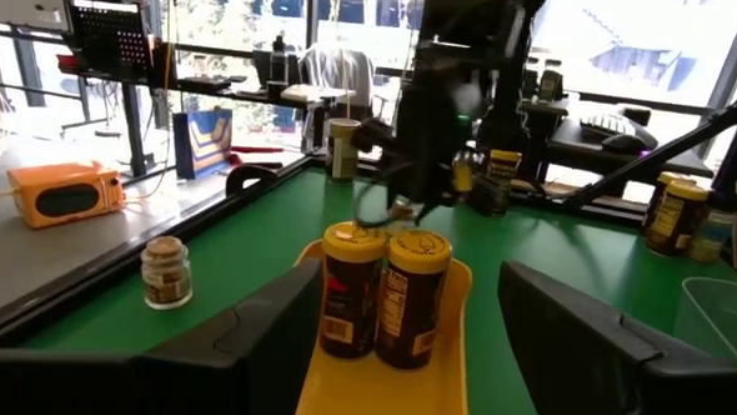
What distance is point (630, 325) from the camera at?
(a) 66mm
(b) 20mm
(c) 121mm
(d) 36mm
(a) 66mm
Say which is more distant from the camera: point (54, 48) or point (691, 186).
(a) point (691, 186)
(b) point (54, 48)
(b) point (54, 48)
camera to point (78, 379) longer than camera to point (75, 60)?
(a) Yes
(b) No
(b) No
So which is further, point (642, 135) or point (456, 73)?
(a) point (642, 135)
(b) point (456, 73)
(a) point (642, 135)
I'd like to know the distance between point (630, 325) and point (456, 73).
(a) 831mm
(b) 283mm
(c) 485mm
(b) 283mm
